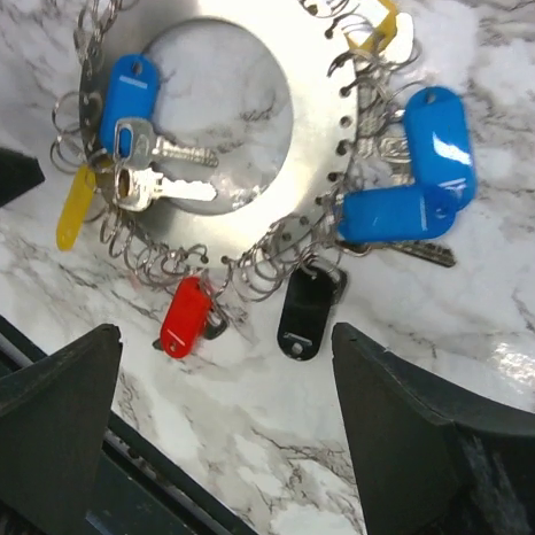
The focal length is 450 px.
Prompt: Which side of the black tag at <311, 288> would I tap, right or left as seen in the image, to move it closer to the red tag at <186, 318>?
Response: right

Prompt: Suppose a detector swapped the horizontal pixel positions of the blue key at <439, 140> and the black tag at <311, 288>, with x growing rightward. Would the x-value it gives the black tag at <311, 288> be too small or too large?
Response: too large

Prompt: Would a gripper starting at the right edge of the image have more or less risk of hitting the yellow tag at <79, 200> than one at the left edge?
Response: less

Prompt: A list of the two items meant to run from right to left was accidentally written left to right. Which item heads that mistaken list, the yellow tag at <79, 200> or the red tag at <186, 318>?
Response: the yellow tag

